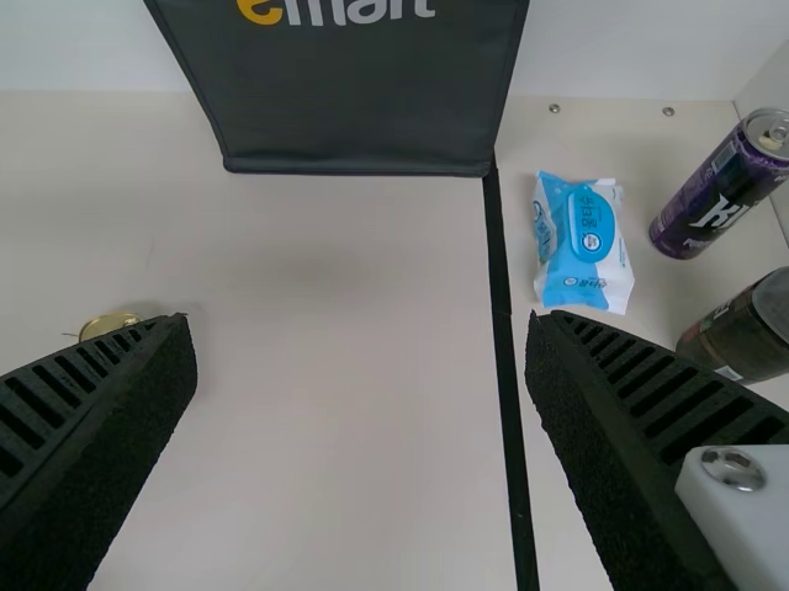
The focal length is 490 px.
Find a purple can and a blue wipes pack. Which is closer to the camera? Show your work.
Purple can: at (746, 166), depth: about 38.4 cm
Blue wipes pack: at (584, 264), depth: about 43.9 cm
Compare the depths: 38.4 < 43.9
Answer: purple can
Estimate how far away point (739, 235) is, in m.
0.518
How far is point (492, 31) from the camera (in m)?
0.388
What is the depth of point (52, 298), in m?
0.472
